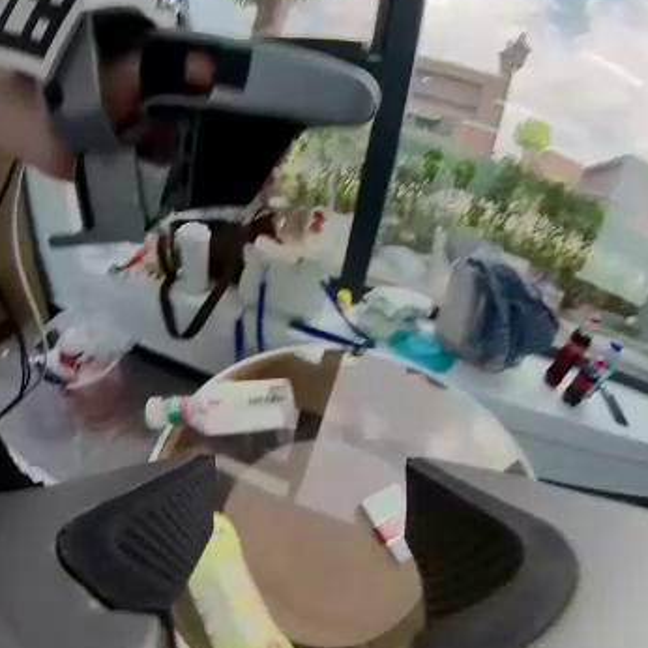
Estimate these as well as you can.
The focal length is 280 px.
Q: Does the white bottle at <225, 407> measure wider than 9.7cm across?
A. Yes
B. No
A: B.
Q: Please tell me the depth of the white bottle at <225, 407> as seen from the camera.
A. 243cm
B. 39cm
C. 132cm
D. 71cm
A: B.
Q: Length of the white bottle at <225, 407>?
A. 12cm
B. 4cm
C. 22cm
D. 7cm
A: C.
